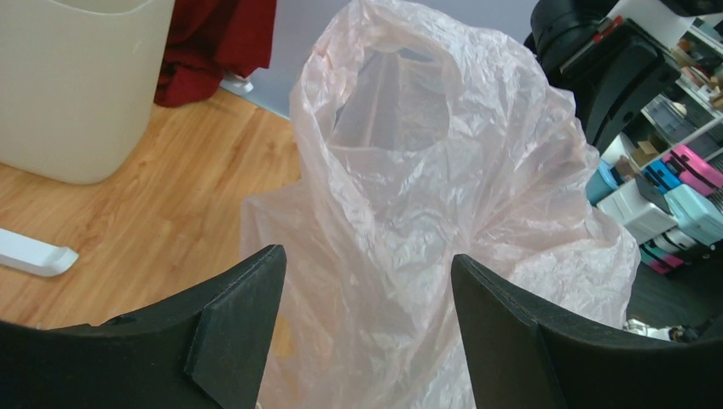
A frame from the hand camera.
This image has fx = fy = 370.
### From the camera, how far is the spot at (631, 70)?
Roughly 10.0 in from the viewpoint.

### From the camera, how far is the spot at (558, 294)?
Roughly 8.6 in from the viewpoint.

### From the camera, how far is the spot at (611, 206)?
Roughly 133.8 in from the viewpoint.

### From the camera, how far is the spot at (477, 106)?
Roughly 8.5 in from the viewpoint.

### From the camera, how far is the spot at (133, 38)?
Roughly 14.5 in from the viewpoint.

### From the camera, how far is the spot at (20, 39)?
Roughly 12.7 in from the viewpoint.

